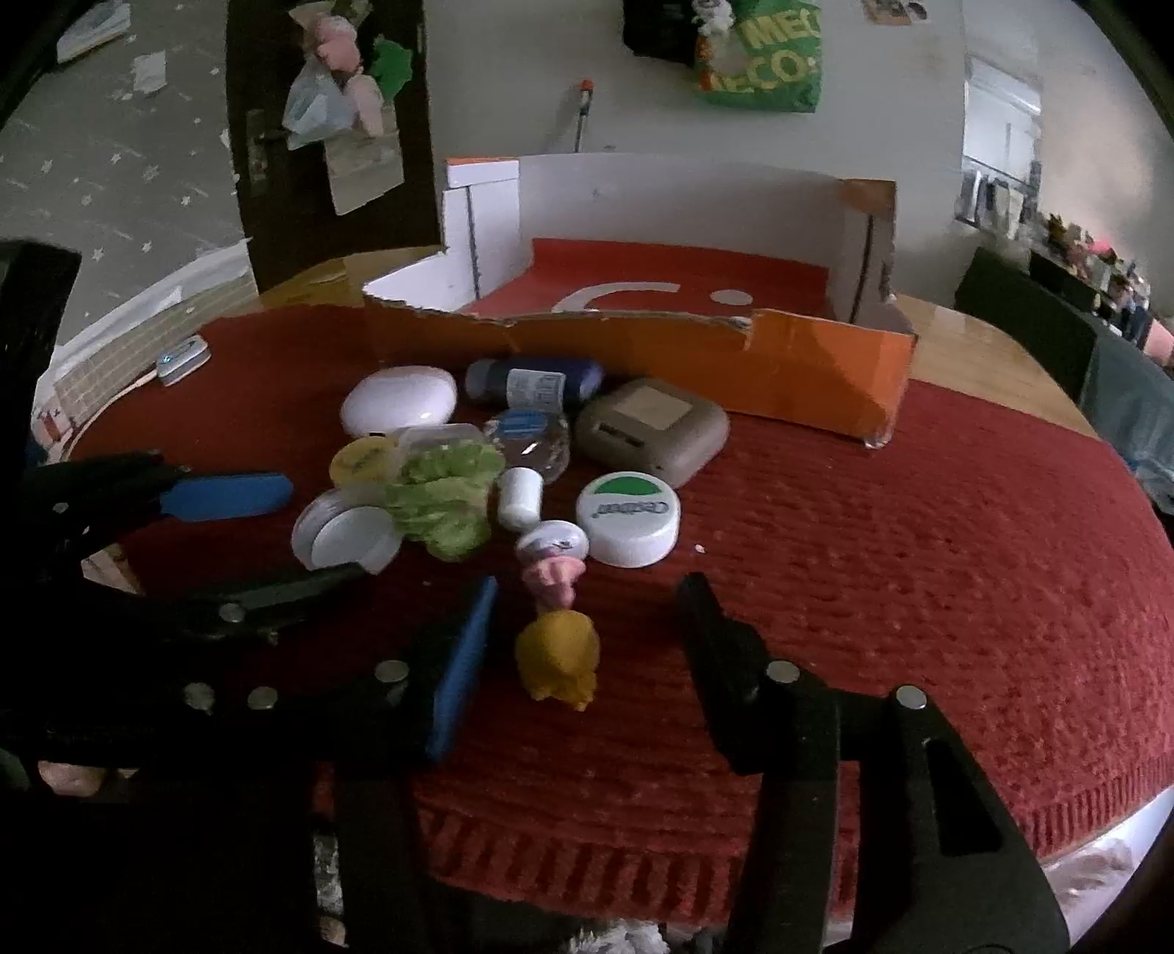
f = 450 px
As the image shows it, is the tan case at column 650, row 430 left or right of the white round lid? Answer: right
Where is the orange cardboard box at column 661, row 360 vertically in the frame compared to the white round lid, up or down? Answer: up
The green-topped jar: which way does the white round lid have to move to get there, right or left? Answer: right
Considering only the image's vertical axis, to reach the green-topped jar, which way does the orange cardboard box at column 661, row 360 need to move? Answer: down
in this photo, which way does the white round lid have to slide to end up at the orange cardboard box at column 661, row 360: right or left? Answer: right
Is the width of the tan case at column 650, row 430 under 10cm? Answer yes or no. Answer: yes
